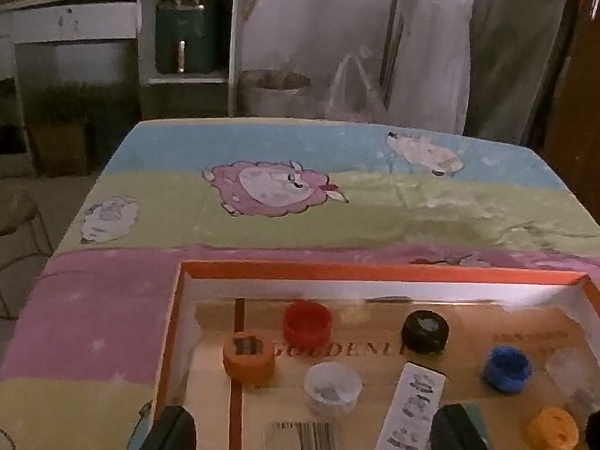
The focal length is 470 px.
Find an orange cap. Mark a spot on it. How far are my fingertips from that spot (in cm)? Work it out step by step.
Where the fingertips would meet: at (315, 413), depth: about 13.1 cm
Orange cap: at (247, 352), depth: about 25.8 cm
Ahead = object depth - fingertip depth = 25.8 - 13.1 = 12.7 cm
Right of the fingertips: about -3.8 cm
Down from the fingertips: about -0.1 cm
Distance = sqrt(ahead^2 + right^2 + down^2) = sqrt(12.7^2 + (-3.8)^2 + (-0.1)^2) = 13.3 cm
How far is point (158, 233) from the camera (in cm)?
36.0
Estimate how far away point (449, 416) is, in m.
0.109
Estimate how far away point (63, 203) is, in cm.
148.9
